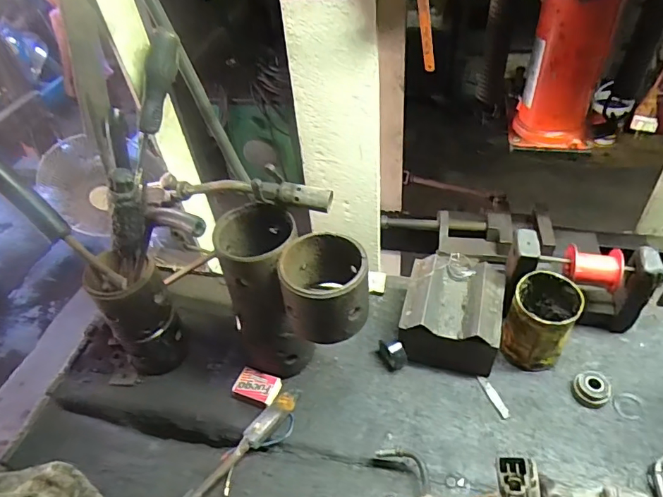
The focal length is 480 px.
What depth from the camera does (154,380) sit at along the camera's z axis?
653 mm

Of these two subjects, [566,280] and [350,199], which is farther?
[350,199]

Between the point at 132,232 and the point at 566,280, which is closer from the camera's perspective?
the point at 132,232

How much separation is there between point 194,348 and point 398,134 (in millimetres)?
616

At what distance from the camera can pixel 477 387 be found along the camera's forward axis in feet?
2.010

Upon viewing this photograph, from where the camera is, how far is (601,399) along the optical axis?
57.6 cm

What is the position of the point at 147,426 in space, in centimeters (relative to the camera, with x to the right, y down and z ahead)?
(-24.8, 24.1, 65.1)

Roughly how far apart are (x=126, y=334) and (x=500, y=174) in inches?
74.85

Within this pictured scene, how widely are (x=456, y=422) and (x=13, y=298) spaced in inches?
98.35

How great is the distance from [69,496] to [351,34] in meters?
0.658

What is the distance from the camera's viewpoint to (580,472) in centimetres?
53.4

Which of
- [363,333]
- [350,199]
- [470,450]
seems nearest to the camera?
[470,450]

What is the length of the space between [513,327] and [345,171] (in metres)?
0.354

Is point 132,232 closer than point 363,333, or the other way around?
point 132,232

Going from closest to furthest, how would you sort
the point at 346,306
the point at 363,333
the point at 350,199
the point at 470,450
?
the point at 346,306 → the point at 470,450 → the point at 363,333 → the point at 350,199

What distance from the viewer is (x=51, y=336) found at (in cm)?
181.6

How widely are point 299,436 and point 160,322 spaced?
22.3 centimetres

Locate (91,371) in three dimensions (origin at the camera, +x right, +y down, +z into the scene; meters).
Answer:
(-0.331, 0.170, 0.664)

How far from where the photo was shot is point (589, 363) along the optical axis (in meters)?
0.621

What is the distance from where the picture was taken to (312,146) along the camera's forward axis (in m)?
0.771

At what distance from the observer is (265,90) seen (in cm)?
189.0

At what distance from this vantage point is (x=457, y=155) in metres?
2.343

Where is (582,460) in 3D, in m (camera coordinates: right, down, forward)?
(0.282, 0.238, 0.541)
